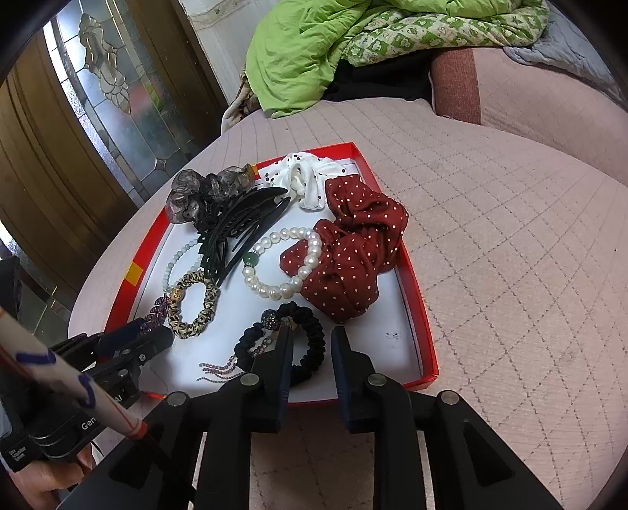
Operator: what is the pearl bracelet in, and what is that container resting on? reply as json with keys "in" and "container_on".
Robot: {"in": "shallow white box with a red rim", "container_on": "quilted beige cover"}
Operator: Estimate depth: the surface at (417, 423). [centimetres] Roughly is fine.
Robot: I'd say 6 centimetres.
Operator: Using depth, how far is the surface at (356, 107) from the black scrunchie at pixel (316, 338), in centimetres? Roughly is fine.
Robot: The distance is about 46 centimetres.
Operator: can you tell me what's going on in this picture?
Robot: a black gripper is reaching toward a shallow red-rimmed box of scrunchies, bracelets and a black hair clip, set on a quilted beige cover with a green blanket behind it.
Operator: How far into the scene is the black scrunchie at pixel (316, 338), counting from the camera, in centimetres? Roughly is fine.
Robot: The camera is 14 centimetres from the black scrunchie at pixel (316, 338).
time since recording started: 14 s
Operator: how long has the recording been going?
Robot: 14 seconds
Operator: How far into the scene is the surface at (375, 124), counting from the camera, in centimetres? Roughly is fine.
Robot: 34 centimetres from the camera.
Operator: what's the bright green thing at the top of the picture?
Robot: a bundled-up blanket or cloth
